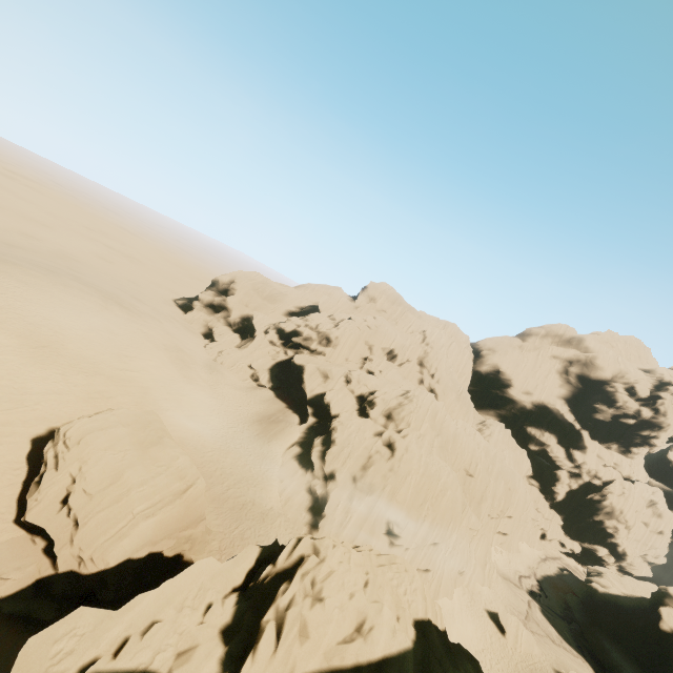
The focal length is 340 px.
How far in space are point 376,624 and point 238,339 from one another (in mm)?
57840

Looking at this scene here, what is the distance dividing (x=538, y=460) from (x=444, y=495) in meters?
49.2

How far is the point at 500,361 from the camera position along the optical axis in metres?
74.0

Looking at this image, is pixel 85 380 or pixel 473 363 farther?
pixel 473 363

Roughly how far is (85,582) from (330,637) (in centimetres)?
1365

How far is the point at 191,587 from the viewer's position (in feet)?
37.1

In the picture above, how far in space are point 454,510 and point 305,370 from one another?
2729 cm

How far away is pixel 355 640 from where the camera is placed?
9.84 m

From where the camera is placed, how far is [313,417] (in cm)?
4391

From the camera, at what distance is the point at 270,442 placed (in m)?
37.7

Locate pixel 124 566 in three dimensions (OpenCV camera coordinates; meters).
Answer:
(-10.53, 11.42, 16.72)

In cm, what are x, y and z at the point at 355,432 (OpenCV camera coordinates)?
(219, 1083, 3788)

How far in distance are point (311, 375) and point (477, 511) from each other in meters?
28.1

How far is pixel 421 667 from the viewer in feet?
33.6

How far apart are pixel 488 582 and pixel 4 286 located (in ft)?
197

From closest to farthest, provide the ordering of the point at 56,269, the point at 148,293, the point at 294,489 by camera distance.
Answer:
the point at 294,489 < the point at 56,269 < the point at 148,293

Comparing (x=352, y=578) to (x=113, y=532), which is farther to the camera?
(x=113, y=532)

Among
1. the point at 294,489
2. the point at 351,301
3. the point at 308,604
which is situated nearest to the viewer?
the point at 308,604

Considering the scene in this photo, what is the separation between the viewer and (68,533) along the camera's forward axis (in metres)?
16.6

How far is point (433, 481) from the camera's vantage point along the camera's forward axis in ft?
107

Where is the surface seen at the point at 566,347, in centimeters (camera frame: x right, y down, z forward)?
(5288, 254, 7744)

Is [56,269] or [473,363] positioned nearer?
[56,269]

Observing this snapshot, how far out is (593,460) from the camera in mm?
61750
